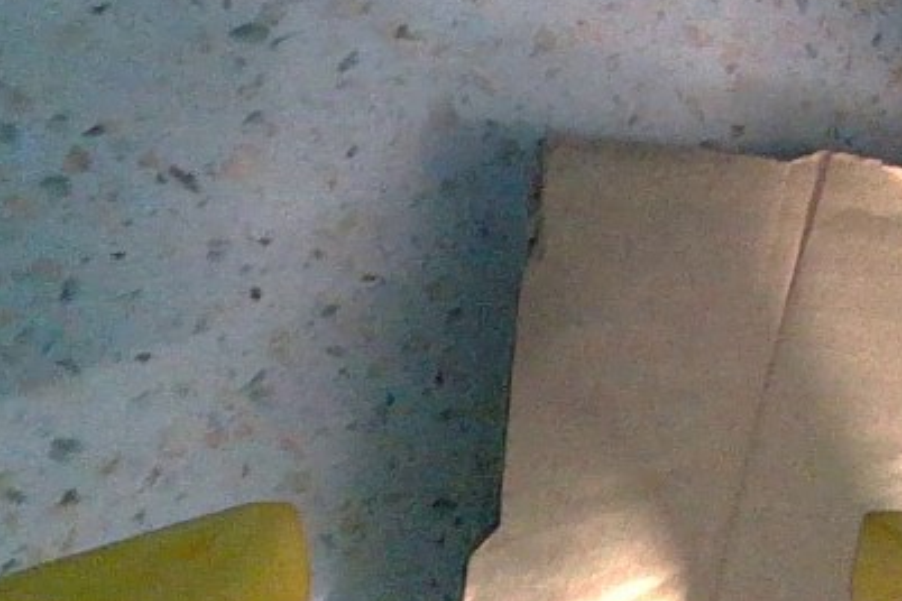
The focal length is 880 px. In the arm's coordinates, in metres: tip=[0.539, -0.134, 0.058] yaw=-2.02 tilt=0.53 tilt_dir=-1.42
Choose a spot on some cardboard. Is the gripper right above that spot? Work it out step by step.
Cardboard: at (757, 341)
Where the gripper would land: (459, 420)
Gap right in the picture ≈ 0.049 m
Gap up in the picture ≈ 0.007 m
Picture right, in the arm's axes = (cos(yaw), sin(yaw)) = (cos(-2.02), sin(-2.02)) = (-0.434, -0.901)
Picture up, in the arm's axes = (-sin(yaw), cos(yaw)) = (0.901, -0.434)
Move = gap right * picture right + gap up * picture up = 0.049 * (-0.434, -0.901) + 0.007 * (0.901, -0.434) = (-0.015, -0.047) m
Goal = tip + move = (0.539, -0.134) + (-0.015, -0.047) = (0.524, -0.181) m
Length of the move = sqrt((-0.015)^2 + (-0.047)^2) = 0.049 m
Lined up (within 0.02 m)? 0.049 >= 0.02, so no
